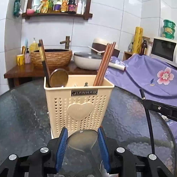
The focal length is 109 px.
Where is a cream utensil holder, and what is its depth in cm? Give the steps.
Pixel: (79, 106)
Opposite edges: (47, 107), (108, 100)
Size in pixels = √((108 − 47)² + (107 − 100)²) = 61 px
Actual size ≈ 13.0 cm
Depth = focal length × actual size ÷ size in pixels = 109 × 13.0 ÷ 61 = 23.2 cm
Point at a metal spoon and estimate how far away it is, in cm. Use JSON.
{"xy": [81, 139], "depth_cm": 28.6}
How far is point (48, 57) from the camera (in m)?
0.750
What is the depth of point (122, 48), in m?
1.236
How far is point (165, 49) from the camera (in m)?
0.726
